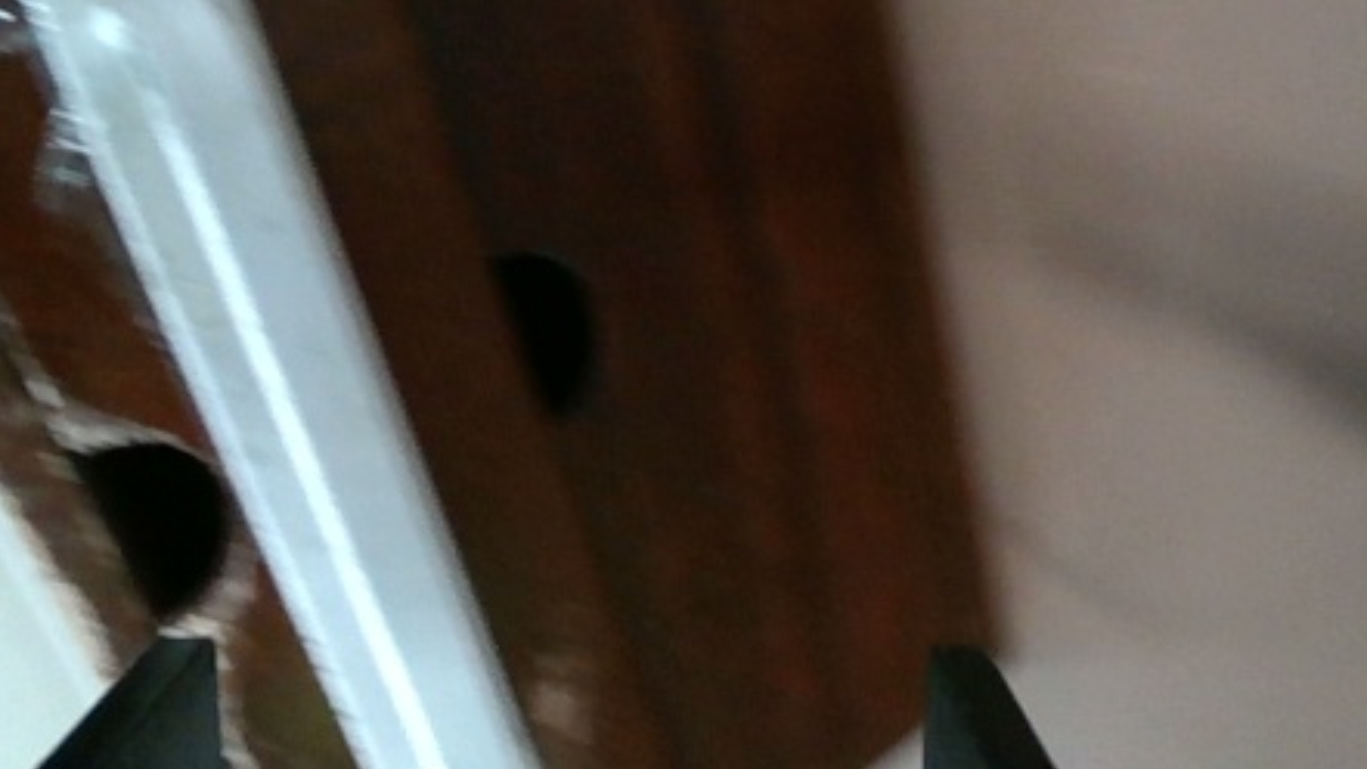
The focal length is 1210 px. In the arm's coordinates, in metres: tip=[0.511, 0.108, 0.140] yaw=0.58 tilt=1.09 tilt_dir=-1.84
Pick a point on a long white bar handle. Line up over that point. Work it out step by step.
Long white bar handle: at (252, 358)
Spot straight below the gripper: (1237, 167)
Error right in the picture: about -0.074 m
Error up in the picture: about -0.011 m
Picture right, in the arm's axes = (cos(yaw), sin(yaw)) = (cos(0.58), sin(0.58)) = (0.836, 0.548)
Picture up, in the arm's axes = (-sin(yaw), cos(yaw)) = (-0.548, 0.836)
Move = error right * picture right + error up * picture up = -0.074 * (0.836, 0.548) + (-0.011) * (-0.548, 0.836) = (-0.056, -0.050) m
Target = tip + move = (0.511, 0.108) + (-0.056, -0.050) = (0.455, 0.058) m
Length of the move = sqrt((-0.056)^2 + (-0.050)^2) = 0.075 m
Lined up to begin with (within 0.02 m)? 0.075 >= 0.02, so no
